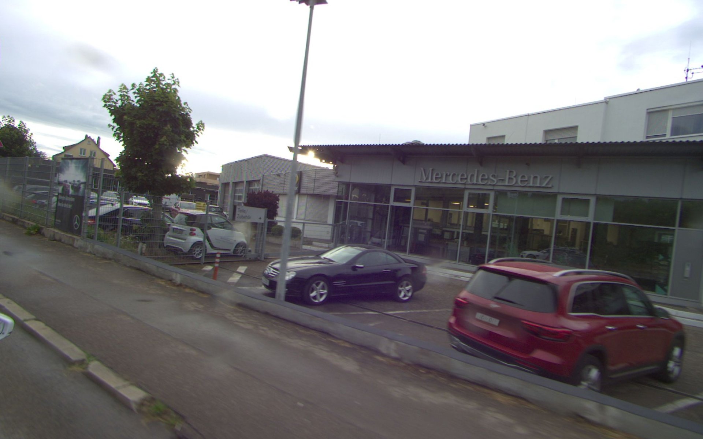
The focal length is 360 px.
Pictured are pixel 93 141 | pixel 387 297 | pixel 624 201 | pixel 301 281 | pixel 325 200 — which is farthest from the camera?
pixel 93 141

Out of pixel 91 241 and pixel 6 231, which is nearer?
pixel 91 241

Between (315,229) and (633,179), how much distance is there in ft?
60.2

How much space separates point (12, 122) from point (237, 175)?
19.2 metres

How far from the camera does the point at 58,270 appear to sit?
6299 mm

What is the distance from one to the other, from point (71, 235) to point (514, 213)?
49.9 feet

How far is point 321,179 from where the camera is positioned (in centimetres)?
2508

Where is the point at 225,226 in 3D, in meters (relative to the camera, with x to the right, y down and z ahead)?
(-4.22, -0.10, 11.92)

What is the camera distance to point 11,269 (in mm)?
6015

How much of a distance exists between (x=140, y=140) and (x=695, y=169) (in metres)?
17.6

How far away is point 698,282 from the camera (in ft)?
39.2

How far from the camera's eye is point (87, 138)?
78.9 meters

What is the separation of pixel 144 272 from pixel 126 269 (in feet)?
1.75

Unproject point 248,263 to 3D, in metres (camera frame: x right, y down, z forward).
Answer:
(-3.72, 1.16, 12.78)

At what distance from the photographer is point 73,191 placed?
887cm

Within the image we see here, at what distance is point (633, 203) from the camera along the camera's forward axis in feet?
48.0

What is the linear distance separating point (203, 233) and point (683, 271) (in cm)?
1626

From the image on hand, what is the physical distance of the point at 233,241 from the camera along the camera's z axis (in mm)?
13445

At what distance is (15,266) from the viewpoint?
619 centimetres

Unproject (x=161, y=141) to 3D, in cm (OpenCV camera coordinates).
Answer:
(-548, -242, 1034)

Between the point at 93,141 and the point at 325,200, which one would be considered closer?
the point at 325,200

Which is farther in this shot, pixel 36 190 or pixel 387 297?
pixel 36 190

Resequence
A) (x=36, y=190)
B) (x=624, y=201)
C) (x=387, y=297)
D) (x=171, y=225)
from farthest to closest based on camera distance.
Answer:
(x=624, y=201)
(x=171, y=225)
(x=36, y=190)
(x=387, y=297)
